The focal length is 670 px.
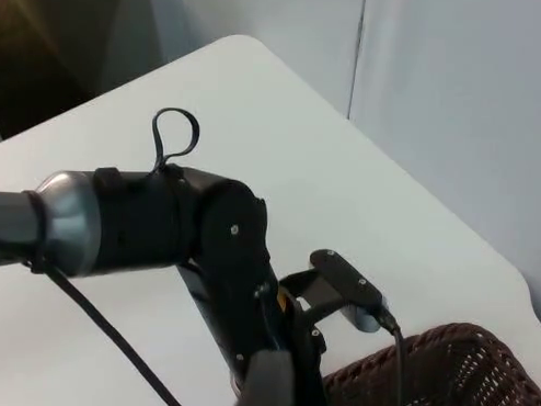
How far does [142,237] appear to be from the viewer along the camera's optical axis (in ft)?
1.117

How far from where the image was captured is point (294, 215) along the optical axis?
719 mm

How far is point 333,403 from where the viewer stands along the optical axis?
1.710ft

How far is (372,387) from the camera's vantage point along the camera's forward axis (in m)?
0.534

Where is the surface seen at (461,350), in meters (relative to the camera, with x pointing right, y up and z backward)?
(0.158, -0.122, -0.557)

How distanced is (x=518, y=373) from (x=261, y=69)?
1.599ft

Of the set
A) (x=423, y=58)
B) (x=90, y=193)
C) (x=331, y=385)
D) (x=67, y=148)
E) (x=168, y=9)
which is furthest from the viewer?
(x=168, y=9)

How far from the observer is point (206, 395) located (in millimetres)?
599

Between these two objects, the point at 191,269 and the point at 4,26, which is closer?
the point at 191,269

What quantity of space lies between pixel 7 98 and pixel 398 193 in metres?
1.315

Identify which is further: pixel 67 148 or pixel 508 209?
pixel 67 148

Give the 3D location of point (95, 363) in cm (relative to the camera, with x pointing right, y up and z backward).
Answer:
(-16.3, -15.0, -61.7)

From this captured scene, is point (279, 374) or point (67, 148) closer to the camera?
point (279, 374)

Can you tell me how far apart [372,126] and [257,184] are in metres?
0.146

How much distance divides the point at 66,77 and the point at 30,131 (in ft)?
3.431

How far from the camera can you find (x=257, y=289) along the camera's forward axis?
1.307 ft

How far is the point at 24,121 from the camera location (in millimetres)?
1683

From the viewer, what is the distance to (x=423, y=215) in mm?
720

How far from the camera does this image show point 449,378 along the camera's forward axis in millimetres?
576

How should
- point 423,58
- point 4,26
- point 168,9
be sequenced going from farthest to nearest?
point 4,26, point 168,9, point 423,58

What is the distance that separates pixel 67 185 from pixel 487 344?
37.8 cm

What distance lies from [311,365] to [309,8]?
439mm

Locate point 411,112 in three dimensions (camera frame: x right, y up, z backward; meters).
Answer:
(0.142, 0.091, -0.683)
